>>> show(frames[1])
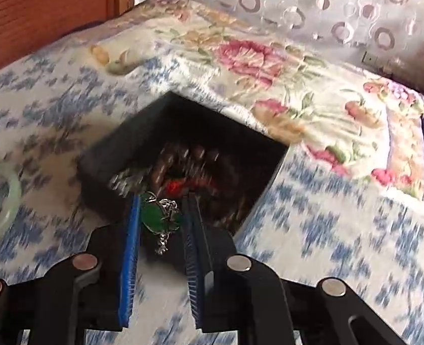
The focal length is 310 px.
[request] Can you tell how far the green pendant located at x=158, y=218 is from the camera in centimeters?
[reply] 12.0 centimeters.
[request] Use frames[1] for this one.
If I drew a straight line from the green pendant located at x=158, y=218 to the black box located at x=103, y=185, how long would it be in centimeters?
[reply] 10.6 centimeters.
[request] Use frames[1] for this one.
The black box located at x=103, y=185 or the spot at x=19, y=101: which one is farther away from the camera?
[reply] The spot at x=19, y=101.
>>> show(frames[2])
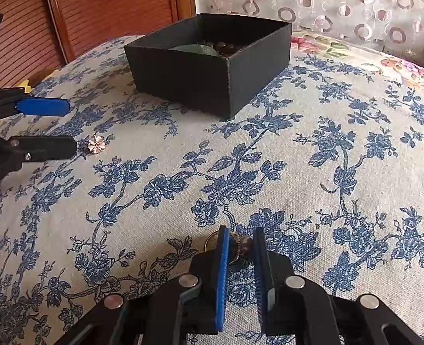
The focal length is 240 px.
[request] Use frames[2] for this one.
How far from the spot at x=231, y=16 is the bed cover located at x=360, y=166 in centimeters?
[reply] 22.7 centimeters.
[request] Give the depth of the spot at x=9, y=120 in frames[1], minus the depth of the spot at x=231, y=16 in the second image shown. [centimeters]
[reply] 5.7 centimeters.
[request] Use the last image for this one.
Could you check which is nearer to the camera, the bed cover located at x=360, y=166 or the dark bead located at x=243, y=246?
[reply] The dark bead.
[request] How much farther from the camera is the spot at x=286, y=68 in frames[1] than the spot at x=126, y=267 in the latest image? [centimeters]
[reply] 96.5 centimeters.
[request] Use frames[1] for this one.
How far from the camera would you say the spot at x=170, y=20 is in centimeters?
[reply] 117.1 centimeters.
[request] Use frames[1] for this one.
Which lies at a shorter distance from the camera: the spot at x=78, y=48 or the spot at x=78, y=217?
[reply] The spot at x=78, y=217.
